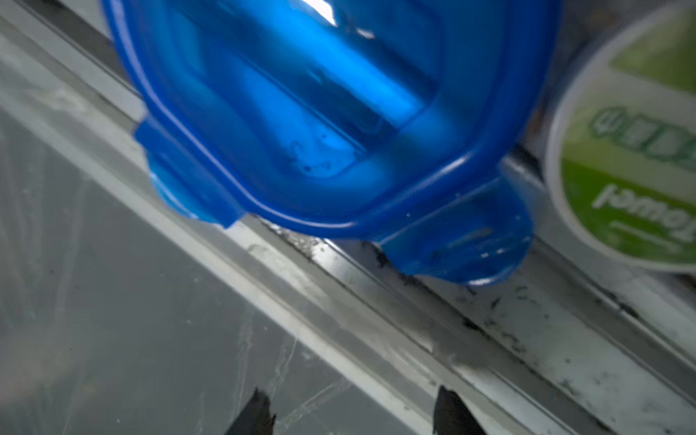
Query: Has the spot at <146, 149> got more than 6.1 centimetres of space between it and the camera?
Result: Yes
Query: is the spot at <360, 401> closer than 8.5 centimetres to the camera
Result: No
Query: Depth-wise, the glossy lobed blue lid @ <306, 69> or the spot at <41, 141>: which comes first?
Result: glossy lobed blue lid @ <306, 69>
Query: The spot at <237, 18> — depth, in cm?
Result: 7.3
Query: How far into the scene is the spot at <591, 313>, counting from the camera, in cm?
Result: 8.7
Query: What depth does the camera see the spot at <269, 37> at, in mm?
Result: 74
